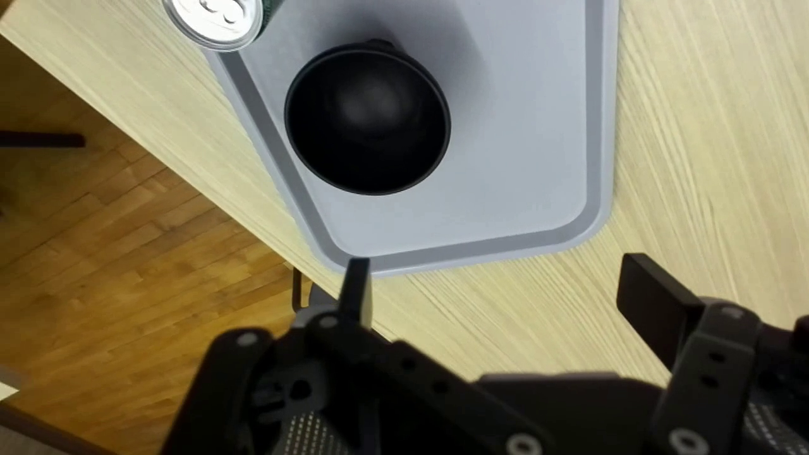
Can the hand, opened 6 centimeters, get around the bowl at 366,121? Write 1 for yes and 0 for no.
0
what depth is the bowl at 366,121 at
38.5 centimeters
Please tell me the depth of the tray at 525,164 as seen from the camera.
42.8 centimeters
